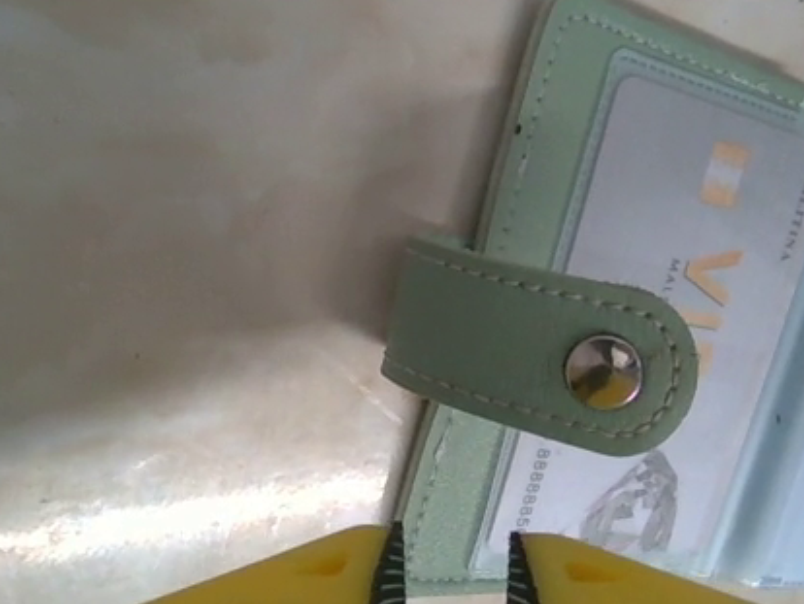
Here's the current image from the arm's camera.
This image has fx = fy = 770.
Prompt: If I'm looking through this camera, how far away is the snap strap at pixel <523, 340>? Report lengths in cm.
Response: Around 10.4 cm

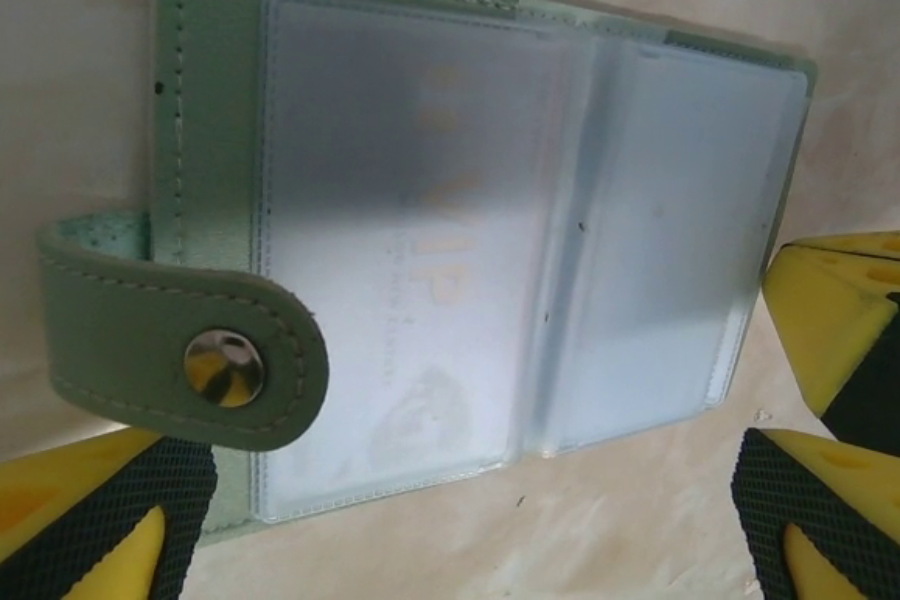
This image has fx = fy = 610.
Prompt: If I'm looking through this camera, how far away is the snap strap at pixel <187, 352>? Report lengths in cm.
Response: Around 6.9 cm

